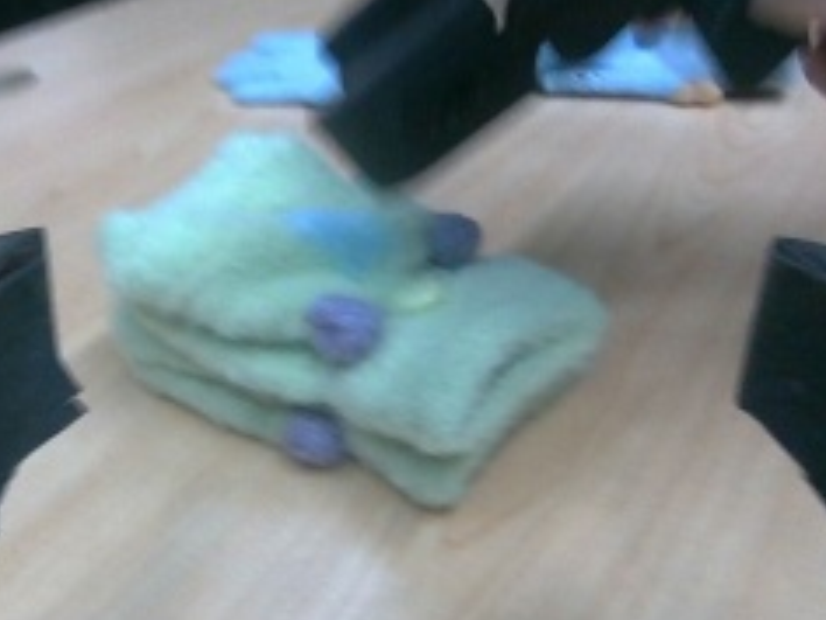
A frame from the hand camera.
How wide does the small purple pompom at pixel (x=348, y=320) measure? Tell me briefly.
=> 0.6 inches
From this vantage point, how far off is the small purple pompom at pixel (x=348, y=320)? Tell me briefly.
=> I'd estimate 6.5 inches.
